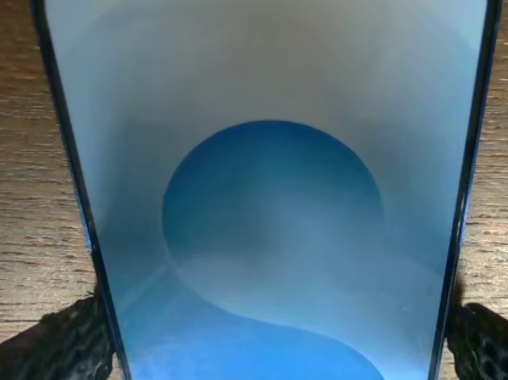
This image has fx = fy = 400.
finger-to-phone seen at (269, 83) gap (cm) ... 5.7
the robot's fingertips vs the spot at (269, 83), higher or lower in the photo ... lower
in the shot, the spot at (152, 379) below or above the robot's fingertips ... below
